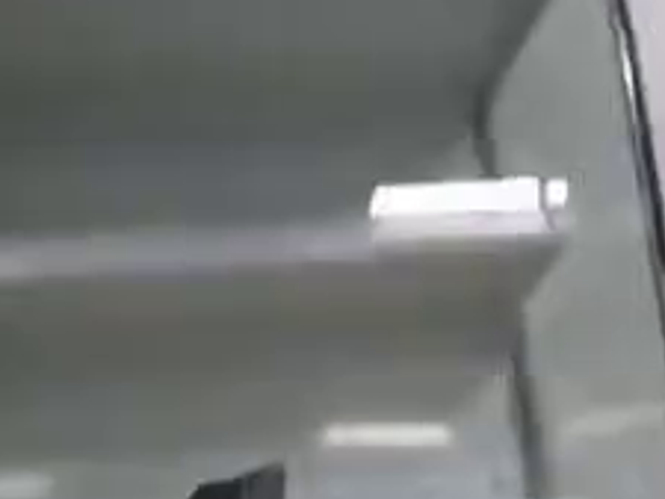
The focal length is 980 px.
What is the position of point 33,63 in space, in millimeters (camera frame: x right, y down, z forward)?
(-406, -256, 1388)

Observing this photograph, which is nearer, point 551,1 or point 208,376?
point 551,1

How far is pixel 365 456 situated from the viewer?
1383 mm

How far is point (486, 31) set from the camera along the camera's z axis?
4.570ft

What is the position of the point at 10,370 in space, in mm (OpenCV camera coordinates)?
(-431, 164, 1366)

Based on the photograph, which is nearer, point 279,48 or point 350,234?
point 350,234

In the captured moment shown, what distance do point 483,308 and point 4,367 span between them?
0.67m

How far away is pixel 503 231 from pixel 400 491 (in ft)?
1.47

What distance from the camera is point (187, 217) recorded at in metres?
1.51

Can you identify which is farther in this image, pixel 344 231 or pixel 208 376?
pixel 208 376

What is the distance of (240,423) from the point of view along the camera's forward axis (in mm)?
1378

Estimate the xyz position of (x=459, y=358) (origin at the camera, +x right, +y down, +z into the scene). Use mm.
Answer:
(191, 161, 1430)

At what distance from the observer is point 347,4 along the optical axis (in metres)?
1.30

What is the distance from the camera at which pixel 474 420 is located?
1.41 m

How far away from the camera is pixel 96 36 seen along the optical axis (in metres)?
1.33

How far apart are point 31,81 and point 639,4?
112.3 centimetres

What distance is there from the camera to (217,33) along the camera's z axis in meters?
1.34

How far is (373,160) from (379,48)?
0.652 ft

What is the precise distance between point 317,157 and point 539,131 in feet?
1.33

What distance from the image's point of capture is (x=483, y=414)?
4.636 ft

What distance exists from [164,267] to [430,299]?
422mm
